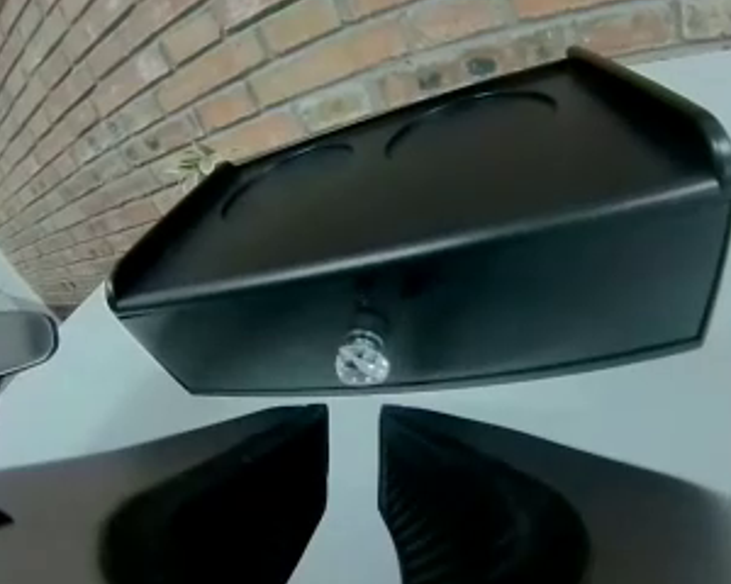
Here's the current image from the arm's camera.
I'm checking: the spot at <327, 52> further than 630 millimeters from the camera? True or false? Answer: false
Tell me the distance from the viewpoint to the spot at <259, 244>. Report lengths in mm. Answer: 145
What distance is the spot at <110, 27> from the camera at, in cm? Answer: 42.0
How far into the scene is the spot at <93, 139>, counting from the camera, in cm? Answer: 60.1
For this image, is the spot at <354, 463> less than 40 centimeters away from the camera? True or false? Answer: true
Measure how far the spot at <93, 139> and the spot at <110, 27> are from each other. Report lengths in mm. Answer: 258
